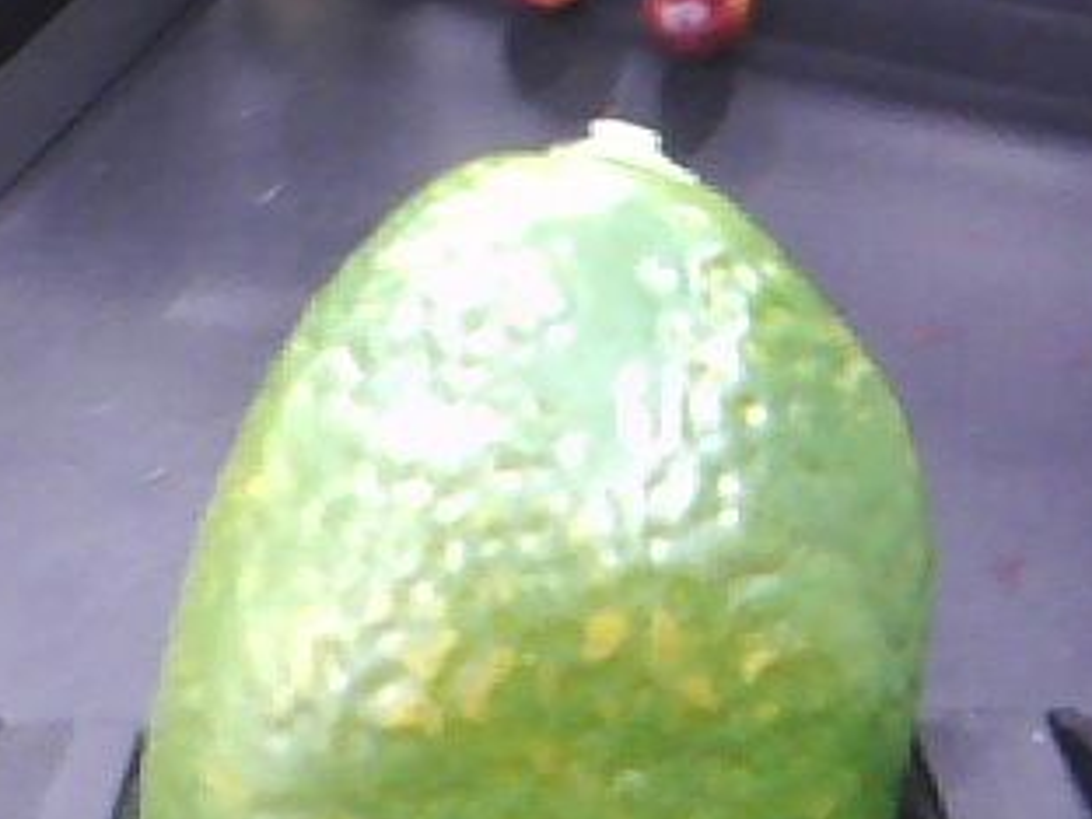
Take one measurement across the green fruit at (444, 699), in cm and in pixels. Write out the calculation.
Actual span ≈ 5.4 cm
Opposite edges: (171, 645), (898, 790)
Span in the image = √((898 − 171)² + (790 − 645)²) = 741 px
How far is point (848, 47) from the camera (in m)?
1.028
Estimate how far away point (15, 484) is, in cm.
85.2
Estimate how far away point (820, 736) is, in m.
0.117
